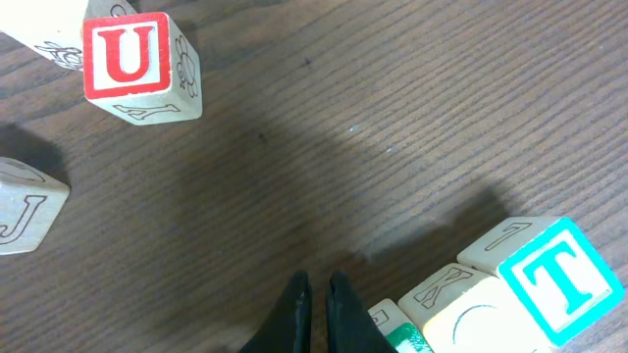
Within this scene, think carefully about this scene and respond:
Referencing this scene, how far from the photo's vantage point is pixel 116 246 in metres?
0.13

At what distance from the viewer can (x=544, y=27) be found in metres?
0.14

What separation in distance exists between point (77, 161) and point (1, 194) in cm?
3.1

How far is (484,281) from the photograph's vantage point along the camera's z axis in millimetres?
97

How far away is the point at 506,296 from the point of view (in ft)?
0.32

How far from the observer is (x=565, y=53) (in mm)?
140

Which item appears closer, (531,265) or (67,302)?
(531,265)

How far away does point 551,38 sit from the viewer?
5.56 inches

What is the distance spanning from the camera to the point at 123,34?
10.8 cm

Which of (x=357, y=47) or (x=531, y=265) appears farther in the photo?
(x=357, y=47)

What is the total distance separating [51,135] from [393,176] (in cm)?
14.6

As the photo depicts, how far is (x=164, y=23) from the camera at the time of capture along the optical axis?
10.9cm

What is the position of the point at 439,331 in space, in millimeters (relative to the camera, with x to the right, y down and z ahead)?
(37, 46, 95)

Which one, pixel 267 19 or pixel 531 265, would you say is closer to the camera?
pixel 531 265

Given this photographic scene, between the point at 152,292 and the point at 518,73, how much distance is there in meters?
0.18

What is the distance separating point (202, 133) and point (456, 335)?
118mm

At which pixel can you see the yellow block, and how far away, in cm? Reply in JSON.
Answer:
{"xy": [471, 314], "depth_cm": 9.5}

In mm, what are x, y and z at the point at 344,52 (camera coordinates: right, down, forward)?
(13, -55, 140)
